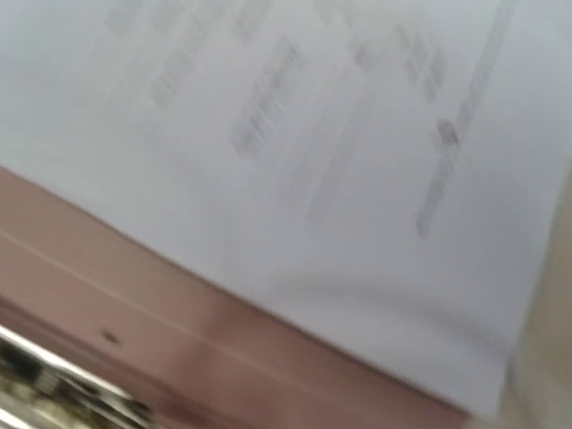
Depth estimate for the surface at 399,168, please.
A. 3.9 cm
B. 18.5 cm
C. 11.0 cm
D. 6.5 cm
B
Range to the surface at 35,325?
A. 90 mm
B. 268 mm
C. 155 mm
C
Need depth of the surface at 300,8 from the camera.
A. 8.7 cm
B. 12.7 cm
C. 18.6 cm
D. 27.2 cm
C
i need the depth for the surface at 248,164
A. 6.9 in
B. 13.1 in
A
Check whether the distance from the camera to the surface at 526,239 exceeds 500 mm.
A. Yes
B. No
B
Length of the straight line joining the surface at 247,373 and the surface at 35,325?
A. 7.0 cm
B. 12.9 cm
A
